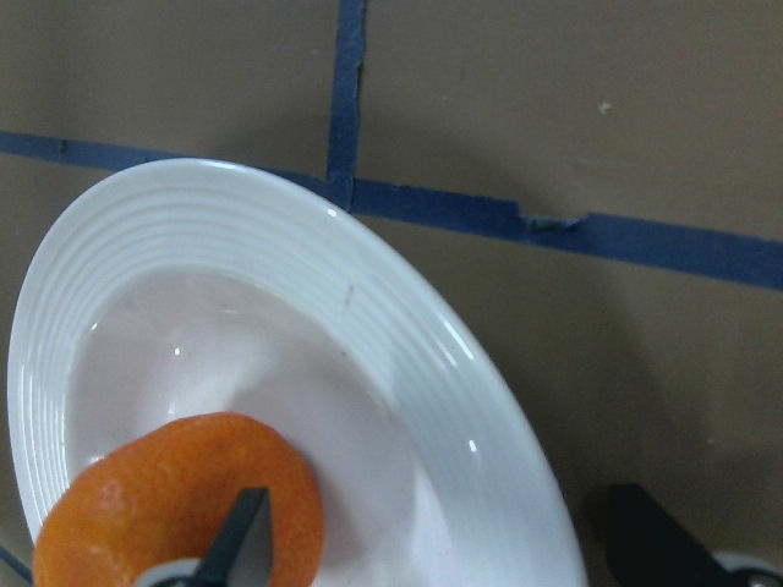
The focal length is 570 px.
find the forward offset of the plate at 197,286 from the fingertips along the gripper's pointing direction
Answer in a sentence.
=> Projected onto the approach axis, the distance from the fingertips to the plate comes to 16 millimeters.
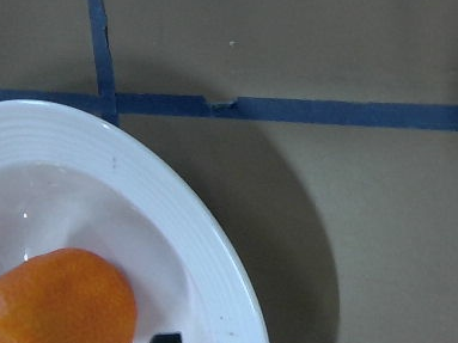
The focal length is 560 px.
find the forward offset of the plate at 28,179 from the fingertips along the gripper's pointing direction
Answer in a sentence.
=> Projected onto the approach axis, the distance from the fingertips to the plate comes to 115 millimeters.
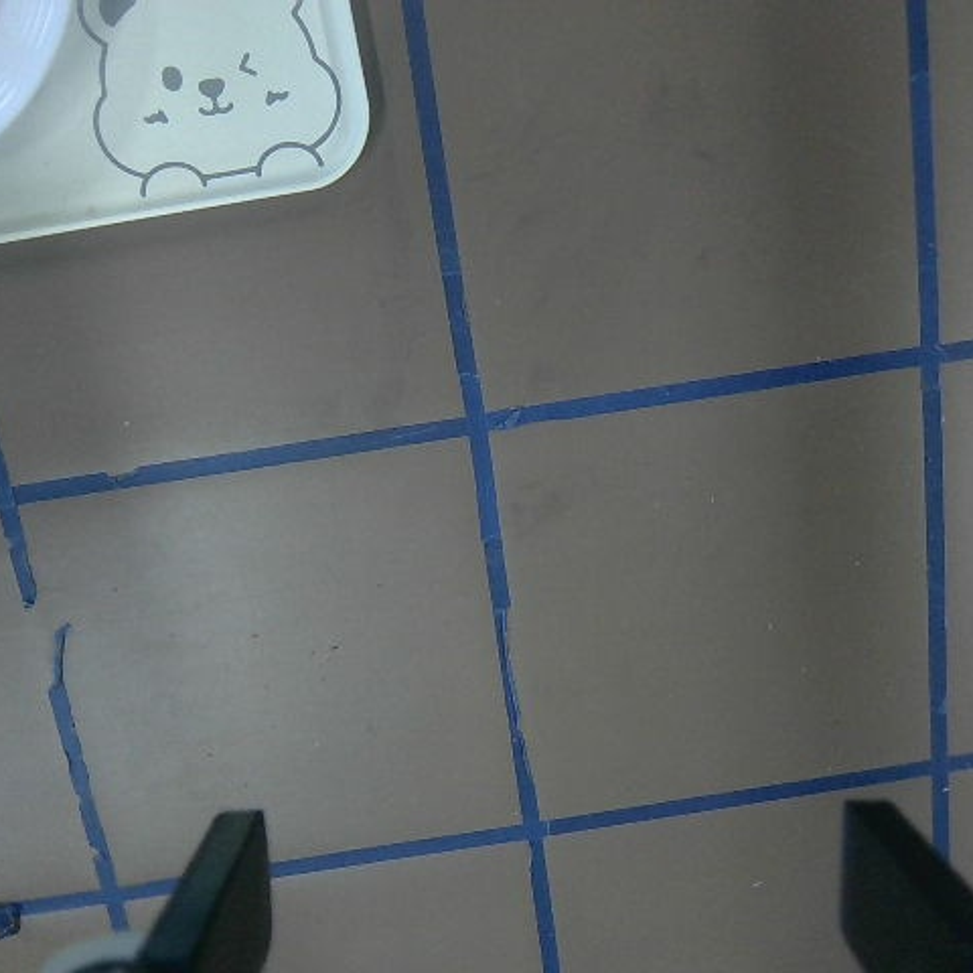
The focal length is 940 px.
find the forward offset of the tray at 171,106 from the fingertips along the gripper's pointing direction
Answer in a sentence.
=> Projected onto the approach axis, the distance from the fingertips to the tray comes to 307 millimeters.
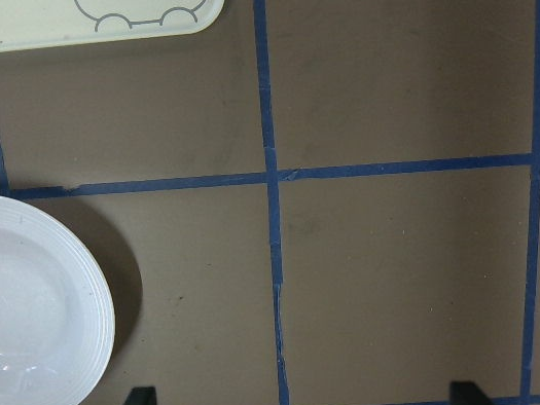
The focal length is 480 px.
find the forward offset of the plate at 23,308 from the fingertips along the gripper's pointing direction
Answer in a sentence.
=> Projected onto the approach axis, the distance from the fingertips to the plate at 23,308 comes to 292 millimeters.
